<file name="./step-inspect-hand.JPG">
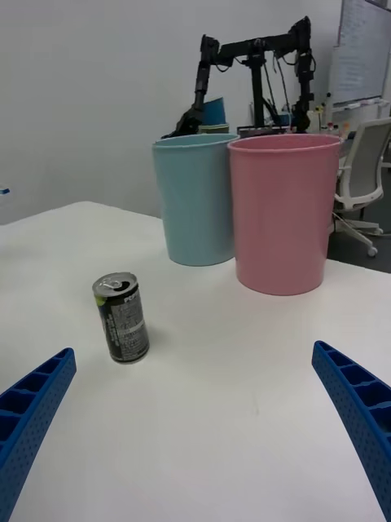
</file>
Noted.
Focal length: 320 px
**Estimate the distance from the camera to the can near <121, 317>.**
approximately 367 mm

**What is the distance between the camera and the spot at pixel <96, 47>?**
approximately 1541 mm

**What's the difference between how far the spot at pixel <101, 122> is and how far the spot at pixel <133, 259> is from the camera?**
approximately 983 mm

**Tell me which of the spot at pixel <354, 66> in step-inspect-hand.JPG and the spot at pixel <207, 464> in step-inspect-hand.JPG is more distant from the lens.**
the spot at pixel <354, 66> in step-inspect-hand.JPG

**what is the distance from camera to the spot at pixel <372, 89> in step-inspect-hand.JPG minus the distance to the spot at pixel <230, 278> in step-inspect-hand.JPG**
approximately 3249 mm

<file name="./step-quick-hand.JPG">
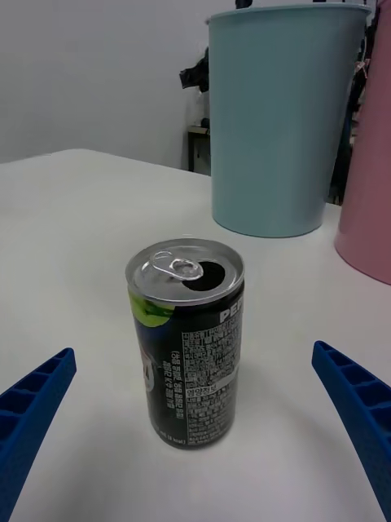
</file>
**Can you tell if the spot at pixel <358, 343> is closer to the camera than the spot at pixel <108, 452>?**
no

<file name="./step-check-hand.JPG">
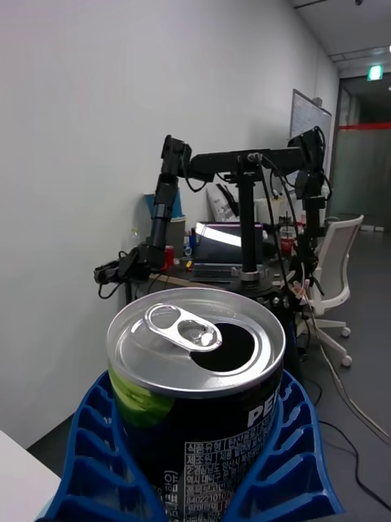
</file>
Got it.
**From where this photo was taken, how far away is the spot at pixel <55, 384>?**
approximately 1452 mm

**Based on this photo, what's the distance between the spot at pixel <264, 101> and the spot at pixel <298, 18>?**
approximately 1353 mm

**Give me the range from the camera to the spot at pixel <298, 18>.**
approximately 3472 mm

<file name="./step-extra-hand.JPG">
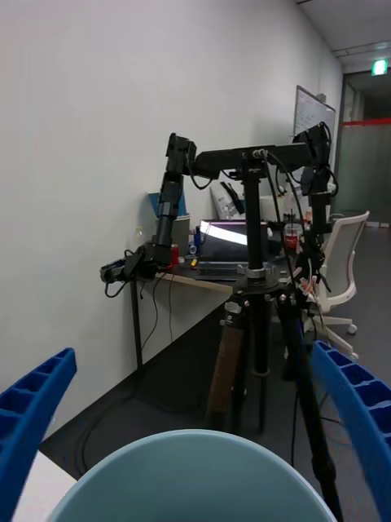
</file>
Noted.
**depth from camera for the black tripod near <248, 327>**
approximately 698 mm

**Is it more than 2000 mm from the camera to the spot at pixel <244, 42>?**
yes

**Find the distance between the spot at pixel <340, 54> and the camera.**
approximately 4835 mm

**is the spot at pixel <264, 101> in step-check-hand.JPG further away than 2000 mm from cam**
yes

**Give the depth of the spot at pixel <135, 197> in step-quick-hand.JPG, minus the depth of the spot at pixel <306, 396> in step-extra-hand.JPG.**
-190 mm

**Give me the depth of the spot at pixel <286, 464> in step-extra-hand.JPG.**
approximately 205 mm

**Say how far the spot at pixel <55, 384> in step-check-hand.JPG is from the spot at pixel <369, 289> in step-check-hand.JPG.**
approximately 3093 mm

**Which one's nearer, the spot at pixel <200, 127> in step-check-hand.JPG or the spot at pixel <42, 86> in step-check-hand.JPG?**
the spot at pixel <42, 86> in step-check-hand.JPG

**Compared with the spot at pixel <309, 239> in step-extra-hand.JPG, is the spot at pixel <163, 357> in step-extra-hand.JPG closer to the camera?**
no

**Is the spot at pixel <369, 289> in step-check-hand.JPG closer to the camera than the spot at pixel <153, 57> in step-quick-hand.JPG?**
no

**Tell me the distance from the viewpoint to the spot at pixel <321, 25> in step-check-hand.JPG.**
approximately 3826 mm

